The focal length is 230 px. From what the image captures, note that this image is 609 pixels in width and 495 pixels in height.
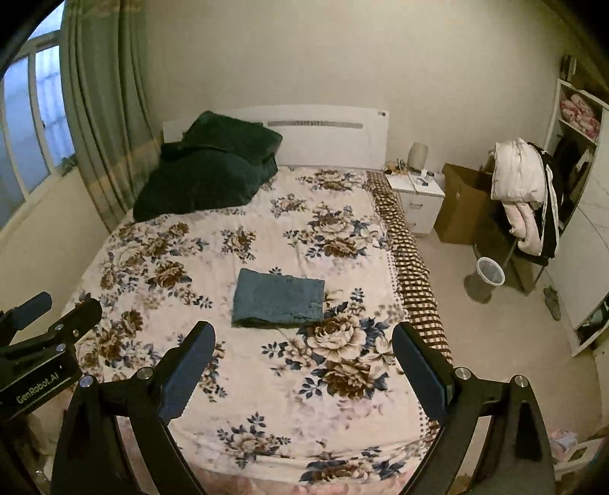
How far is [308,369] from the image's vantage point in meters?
0.67

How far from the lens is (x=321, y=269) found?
3.142 ft

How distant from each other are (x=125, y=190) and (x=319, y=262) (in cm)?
154.4

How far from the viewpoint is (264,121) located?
1.52 meters

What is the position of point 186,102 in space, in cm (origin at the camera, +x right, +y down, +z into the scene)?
(-93.8, -124.0, 139.4)

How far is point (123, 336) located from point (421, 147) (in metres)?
2.20

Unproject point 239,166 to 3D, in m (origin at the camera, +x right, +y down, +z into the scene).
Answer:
(-0.381, -0.536, 1.275)

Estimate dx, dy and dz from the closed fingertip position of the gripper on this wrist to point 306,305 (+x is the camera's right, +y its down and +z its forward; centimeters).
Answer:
(0.7, 12.8, 66.6)

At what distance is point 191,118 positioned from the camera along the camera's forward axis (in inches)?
58.63

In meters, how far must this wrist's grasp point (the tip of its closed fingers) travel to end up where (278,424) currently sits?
0.61

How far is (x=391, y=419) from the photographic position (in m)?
0.54

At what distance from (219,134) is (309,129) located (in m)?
0.65

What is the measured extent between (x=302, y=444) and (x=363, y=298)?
1.822ft

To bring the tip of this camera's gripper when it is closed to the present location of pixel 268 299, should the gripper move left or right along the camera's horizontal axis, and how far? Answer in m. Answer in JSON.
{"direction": "left", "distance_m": 0.125}

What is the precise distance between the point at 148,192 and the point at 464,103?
240.0 cm

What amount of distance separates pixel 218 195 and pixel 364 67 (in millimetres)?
1323

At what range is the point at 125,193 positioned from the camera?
1.34 metres

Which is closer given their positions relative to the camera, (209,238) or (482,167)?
(209,238)

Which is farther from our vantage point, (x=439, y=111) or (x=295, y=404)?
(x=439, y=111)

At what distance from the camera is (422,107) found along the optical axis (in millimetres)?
1338

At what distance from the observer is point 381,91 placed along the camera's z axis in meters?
1.31

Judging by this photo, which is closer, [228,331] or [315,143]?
[228,331]

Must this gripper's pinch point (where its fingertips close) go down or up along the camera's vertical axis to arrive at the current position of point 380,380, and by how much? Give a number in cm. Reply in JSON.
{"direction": "down", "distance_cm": 34.4}

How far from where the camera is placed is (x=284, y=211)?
124.7cm

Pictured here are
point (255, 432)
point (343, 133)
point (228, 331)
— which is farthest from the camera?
point (343, 133)

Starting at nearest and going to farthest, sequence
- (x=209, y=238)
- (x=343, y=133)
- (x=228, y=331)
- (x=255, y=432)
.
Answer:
1. (x=255, y=432)
2. (x=228, y=331)
3. (x=209, y=238)
4. (x=343, y=133)

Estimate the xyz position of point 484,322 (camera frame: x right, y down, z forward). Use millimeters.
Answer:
(1304, 468, 1274)
